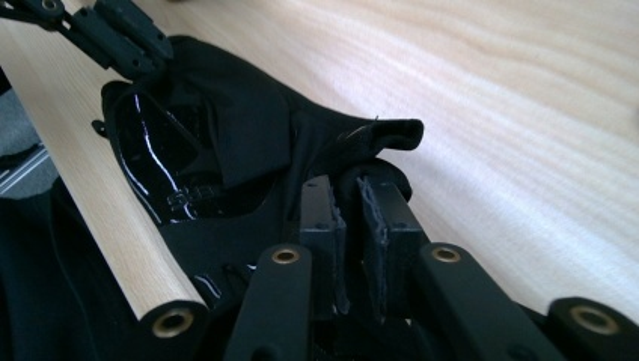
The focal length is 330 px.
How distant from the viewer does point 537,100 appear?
161mm

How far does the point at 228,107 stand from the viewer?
172mm

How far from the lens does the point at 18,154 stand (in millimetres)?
1216

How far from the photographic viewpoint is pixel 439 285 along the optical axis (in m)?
0.061

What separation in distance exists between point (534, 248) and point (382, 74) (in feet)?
0.383

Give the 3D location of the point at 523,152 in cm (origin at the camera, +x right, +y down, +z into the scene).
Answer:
(9.7, -1.4, 15.3)

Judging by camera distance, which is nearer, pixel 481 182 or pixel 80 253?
pixel 481 182

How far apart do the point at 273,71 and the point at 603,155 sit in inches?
6.99

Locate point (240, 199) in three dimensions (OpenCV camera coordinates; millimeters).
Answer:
(-39, 9, 165)

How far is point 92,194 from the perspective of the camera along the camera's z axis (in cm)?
20.3

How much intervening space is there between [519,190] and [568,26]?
0.329ft

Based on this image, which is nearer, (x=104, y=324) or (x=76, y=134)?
(x=104, y=324)

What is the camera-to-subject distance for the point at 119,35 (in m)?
0.158

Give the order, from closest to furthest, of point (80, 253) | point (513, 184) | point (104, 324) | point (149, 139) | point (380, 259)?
point (380, 259) < point (513, 184) < point (149, 139) < point (104, 324) < point (80, 253)

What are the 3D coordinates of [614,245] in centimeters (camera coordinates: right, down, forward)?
(11.9, 2.6, 13.1)

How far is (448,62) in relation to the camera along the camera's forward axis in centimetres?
18.1

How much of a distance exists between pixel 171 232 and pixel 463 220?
5.62 inches

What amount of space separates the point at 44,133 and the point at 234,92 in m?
0.168

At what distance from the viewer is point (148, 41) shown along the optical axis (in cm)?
16.2

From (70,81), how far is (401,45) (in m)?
0.250

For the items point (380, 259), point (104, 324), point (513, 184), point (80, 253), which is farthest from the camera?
point (80, 253)

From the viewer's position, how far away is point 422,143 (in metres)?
0.165
